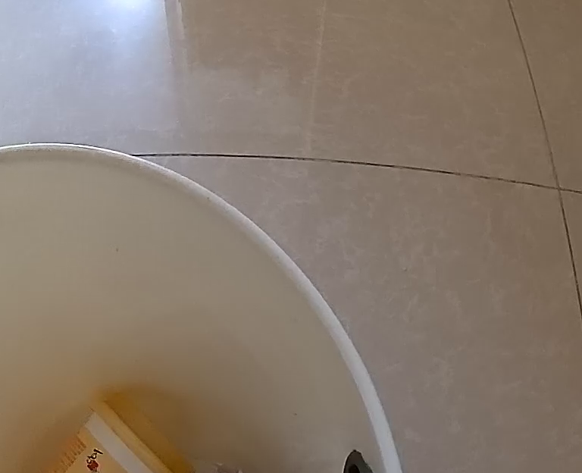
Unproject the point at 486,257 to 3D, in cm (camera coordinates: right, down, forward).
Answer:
(16.1, 1.4, 45.1)

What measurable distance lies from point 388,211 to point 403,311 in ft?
0.303

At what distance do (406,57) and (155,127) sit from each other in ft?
0.872

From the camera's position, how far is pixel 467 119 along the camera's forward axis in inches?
21.00

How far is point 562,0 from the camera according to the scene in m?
0.685

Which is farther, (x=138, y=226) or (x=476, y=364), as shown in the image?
(x=476, y=364)

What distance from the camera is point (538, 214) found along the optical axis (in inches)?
18.82

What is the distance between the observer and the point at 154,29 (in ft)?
1.930

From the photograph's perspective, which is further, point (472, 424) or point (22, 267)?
point (472, 424)

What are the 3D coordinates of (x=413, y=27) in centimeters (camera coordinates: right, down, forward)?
(12.8, -24.4, 60.8)

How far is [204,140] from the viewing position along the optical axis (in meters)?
0.504

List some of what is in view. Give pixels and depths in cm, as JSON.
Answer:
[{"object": "glossy beige tiled floor", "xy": [407, 70], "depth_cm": 56.5}]

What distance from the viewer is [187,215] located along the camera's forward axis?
0.160 metres

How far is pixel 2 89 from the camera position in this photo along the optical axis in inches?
21.48

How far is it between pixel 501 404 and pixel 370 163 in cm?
23.5

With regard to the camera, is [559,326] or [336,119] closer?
[559,326]

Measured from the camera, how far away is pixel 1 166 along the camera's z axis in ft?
0.503

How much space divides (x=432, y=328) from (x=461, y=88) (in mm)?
277
